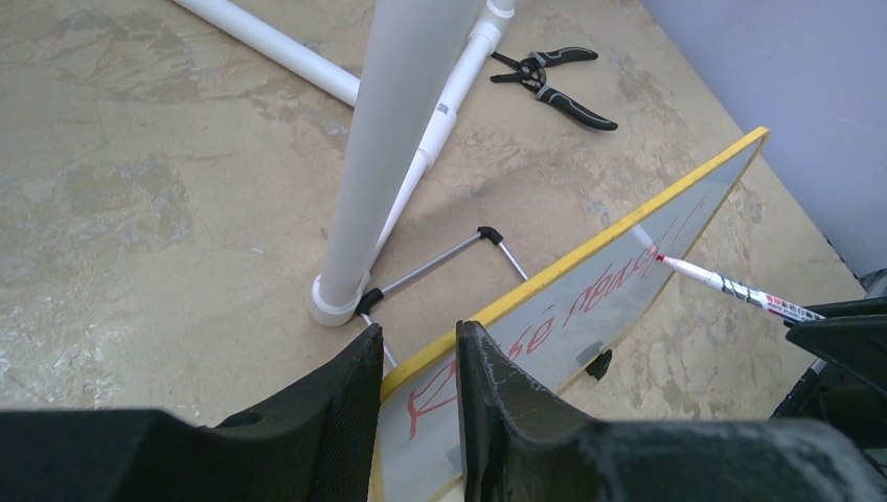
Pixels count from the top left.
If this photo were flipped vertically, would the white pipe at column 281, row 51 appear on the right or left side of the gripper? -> left
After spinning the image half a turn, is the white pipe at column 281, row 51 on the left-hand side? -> no
